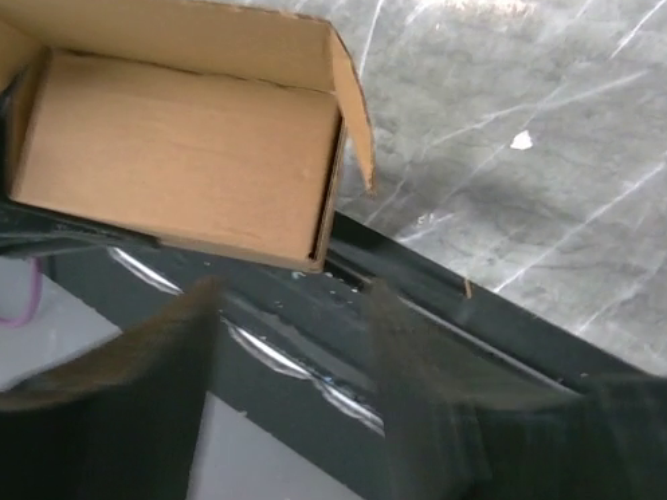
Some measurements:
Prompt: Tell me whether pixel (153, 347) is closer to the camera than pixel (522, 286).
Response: yes

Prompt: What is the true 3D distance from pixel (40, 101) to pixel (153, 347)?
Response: 5.1 in

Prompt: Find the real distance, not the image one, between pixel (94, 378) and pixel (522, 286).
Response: 8.8 in

